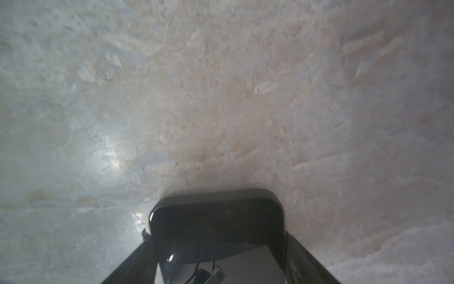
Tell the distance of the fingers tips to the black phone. The fingertips are 0.4 inches from the black phone.
